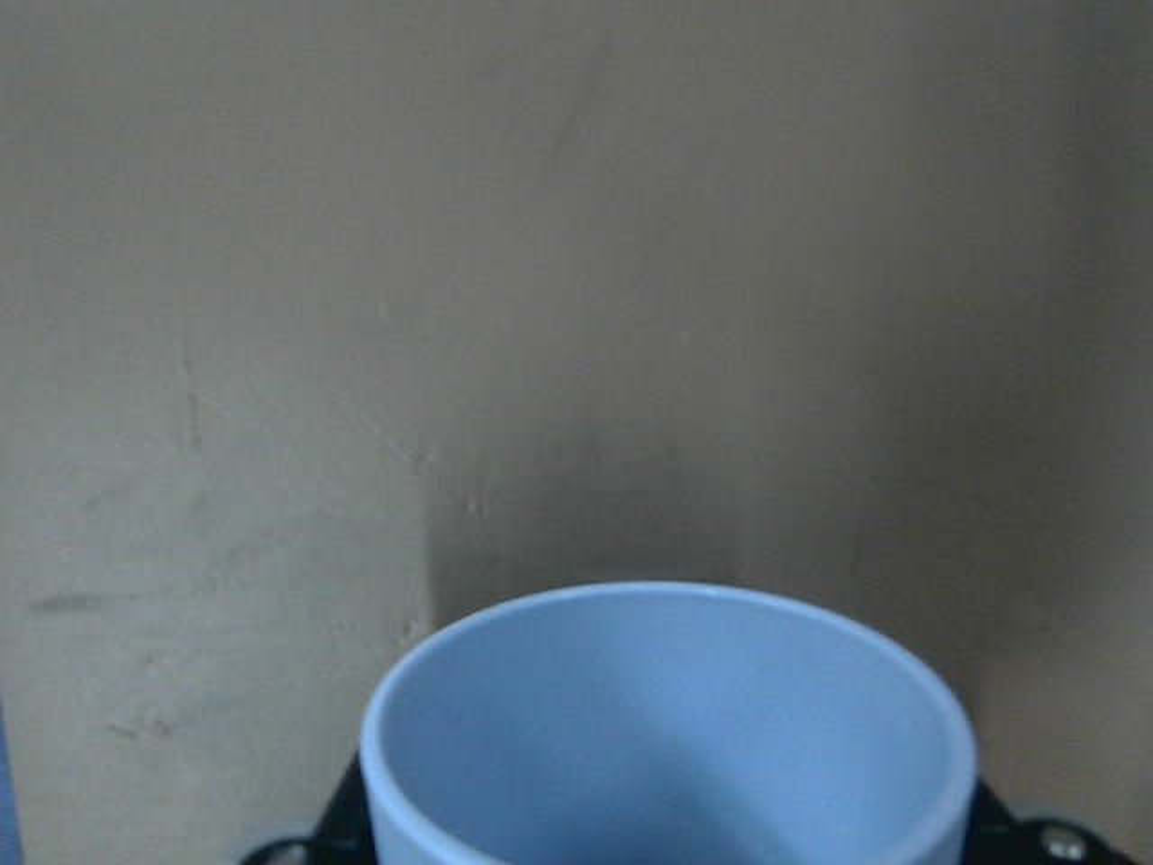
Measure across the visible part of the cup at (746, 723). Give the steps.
Actual size ≈ 9.0 cm
Opposite edges: (364, 723), (966, 723)
Apparent size = 966 - 364 = 602 px
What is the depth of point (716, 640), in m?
0.143
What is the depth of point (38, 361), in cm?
14.5
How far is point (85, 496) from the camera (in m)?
0.149
